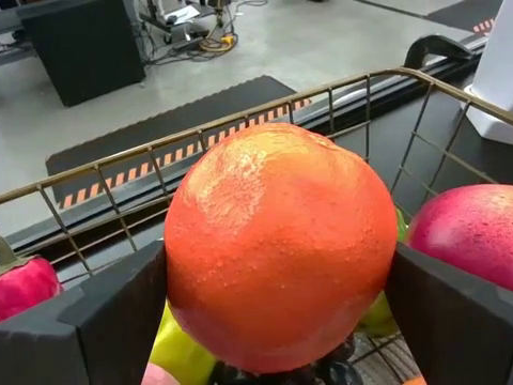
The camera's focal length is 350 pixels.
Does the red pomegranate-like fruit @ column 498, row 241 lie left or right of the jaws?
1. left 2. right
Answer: 2
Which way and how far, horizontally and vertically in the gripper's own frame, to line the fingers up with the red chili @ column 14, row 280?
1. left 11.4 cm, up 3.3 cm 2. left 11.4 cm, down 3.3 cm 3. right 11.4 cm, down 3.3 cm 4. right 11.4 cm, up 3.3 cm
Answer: 2
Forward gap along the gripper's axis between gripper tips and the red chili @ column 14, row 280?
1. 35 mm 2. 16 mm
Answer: 1
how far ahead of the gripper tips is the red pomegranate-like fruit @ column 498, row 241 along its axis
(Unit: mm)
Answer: 16 mm
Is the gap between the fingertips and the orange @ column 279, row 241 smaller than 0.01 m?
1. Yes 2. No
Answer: 2
